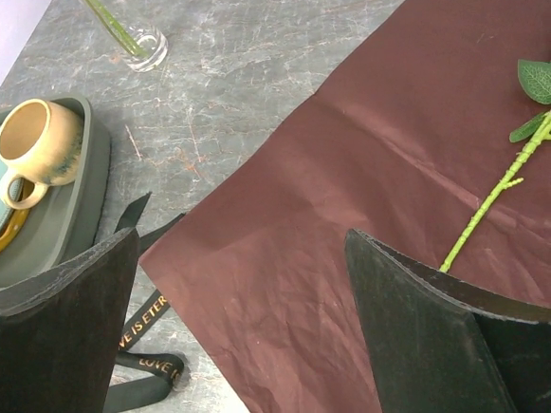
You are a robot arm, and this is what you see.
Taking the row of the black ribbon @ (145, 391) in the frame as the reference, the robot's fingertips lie above it.
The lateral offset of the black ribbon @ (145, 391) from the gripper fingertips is 0.093 metres to the left.
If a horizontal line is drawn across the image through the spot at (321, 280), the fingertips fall above it.
